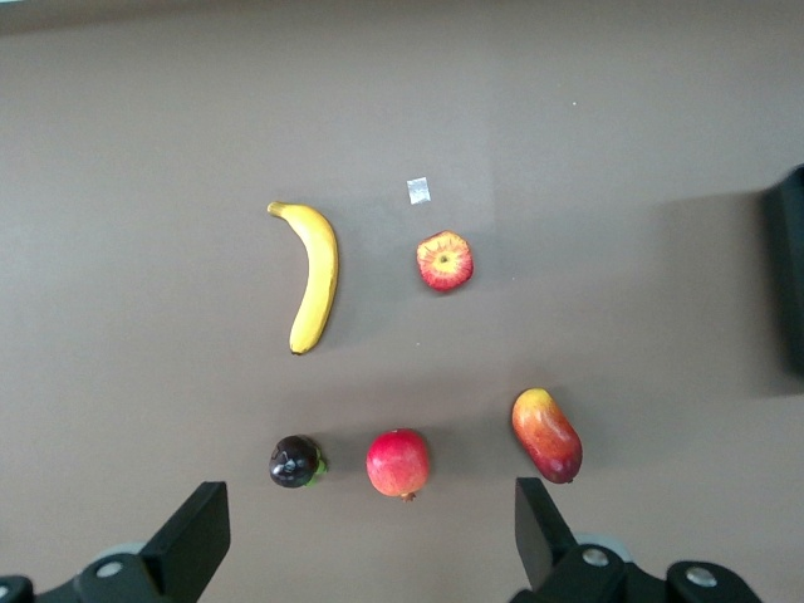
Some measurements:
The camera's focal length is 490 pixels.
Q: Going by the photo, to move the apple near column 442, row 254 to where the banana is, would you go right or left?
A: left
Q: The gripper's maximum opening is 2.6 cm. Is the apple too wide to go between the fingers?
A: yes
